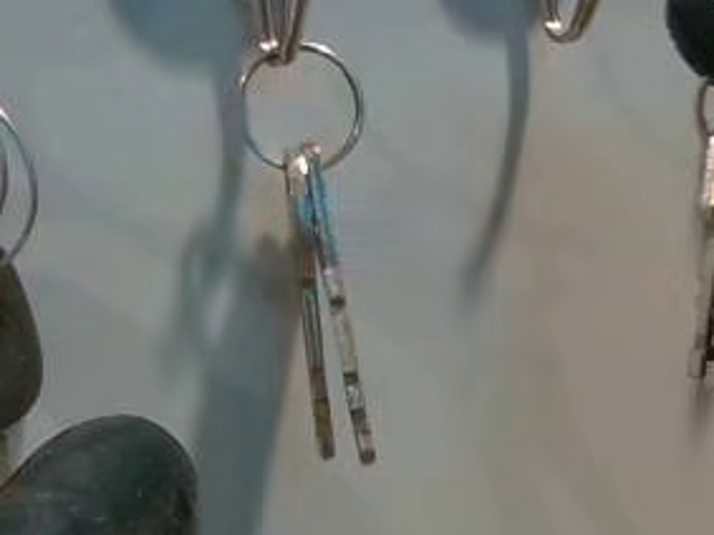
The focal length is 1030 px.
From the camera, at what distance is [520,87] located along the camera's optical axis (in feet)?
0.74

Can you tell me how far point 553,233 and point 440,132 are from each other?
36 mm

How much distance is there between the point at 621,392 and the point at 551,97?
7.2 cm

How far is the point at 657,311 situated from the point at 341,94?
95 millimetres

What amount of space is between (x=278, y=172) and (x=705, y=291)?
11.4cm

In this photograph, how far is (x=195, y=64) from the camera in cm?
19.7

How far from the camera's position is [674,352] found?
0.25m

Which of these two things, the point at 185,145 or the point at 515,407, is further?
the point at 515,407

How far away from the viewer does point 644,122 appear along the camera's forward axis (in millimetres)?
238

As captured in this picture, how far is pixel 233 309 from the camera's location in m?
0.20

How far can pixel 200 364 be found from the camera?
204 millimetres

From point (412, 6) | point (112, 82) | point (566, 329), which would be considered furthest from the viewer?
point (566, 329)

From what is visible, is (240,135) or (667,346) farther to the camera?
(667,346)

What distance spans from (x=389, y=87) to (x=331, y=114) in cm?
1.4

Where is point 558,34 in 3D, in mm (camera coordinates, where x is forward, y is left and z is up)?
(225, -43, 50)

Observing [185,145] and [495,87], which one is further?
[495,87]

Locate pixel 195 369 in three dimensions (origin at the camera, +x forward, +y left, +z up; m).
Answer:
(0.203, 0.031, -0.020)

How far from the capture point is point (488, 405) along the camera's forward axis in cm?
23.1

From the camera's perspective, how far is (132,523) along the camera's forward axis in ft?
0.27

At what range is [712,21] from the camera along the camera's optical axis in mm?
156

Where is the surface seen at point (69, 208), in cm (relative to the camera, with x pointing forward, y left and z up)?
(19.1, 5.1, 1.0)

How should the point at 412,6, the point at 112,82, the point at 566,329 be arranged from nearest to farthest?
the point at 112,82 < the point at 412,6 < the point at 566,329
